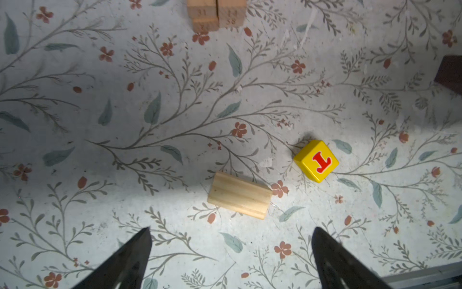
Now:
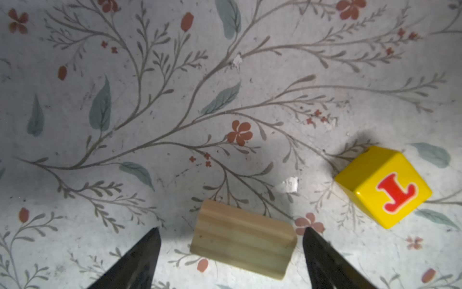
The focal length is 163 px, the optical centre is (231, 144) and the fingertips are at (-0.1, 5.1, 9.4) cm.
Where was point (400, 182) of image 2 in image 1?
[323, 156]
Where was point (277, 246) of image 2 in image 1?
[261, 196]
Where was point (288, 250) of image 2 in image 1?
[267, 199]
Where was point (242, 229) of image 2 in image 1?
[240, 186]
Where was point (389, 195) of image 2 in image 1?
[318, 163]
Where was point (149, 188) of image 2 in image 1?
[179, 163]
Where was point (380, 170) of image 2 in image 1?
[313, 149]
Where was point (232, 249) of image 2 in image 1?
[234, 199]
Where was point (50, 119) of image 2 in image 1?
[116, 115]
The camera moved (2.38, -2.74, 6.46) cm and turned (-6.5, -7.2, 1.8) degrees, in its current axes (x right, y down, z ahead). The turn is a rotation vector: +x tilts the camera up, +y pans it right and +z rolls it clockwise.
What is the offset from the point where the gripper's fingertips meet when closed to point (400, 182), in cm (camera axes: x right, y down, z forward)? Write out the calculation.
Match in image 1: (323, 156)
Lens distortion: small
Corrected for the turn = (323, 156) rotated by (6.5, 7.2, -1.8) degrees = (352, 134)
Parallax in x = 352 - 400 = -48 px
Pixels from centre = 352 - 231 = 121 px
Depth = (focal length · move right - pixels from centre · move ahead) / parallax = (163 · 2.38 - 121 · 6.46) / (-48) = (387.94 - 781.66) / (-48) = -393.72 / (-48) = 8.2 cm
Right of the camera = (x - centre x) · depth / focal length = (400 - 231) · 8.2 / 163 = 8.5 cm
Down from the camera = (y - centre y) · depth / focal length = (182 - 144) · 8.2 / 163 = 1.9 cm
Offset = (right, down, depth) - fingertips = (8.5, 1.9, 8.2) - (-0.1, 5.1, 9.4) = (8.6, -3.2, -1.2) cm
Between the fingers? no
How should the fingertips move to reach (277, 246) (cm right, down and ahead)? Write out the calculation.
Match in image 1: (261, 196)
Lens distortion: small
Corrected for the turn = (261, 196) rotated by (6.5, 7.2, -1.8) degrees = (283, 176)
Parallax in y = 176 - 246 = -70 px
Pixels from centre = 176 - 144 = 32 px
Depth = (focal length · move down - pixels from centre · move ahead) / parallax = (163 · (-2.74) - 32 · 6.46) / (-70) = (-446.62 - 206.72) / (-70) = -653.34 / (-70) = 9.3 cm
Right of the camera ≈ 2.6 cm
Down from the camera ≈ 5.5 cm
Offset = (right, down, depth) - fingertips = (2.6, 5.5, 9.3) - (-0.1, 5.1, 9.4) = (2.7, 0.4, -0.1) cm
Between the fingers? maybe
